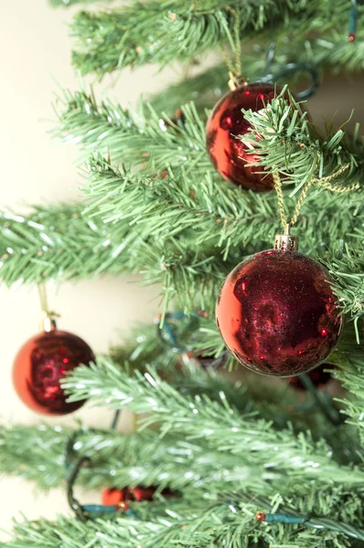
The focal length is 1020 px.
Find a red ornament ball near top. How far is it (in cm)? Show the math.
Pixel: (278, 312)
Opposite edges: (258, 254), (300, 373)
Size in the image = √((300 − 258)² + (373 − 254)²) = 126 px
Physical size ≈ 6.0 cm
Depth = focal length × physical size ÷ size in the image = 1020 × 6.0 ÷ 126 = 48.6 cm
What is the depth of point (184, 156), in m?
0.633
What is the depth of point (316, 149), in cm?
47.1
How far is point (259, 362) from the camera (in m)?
0.492
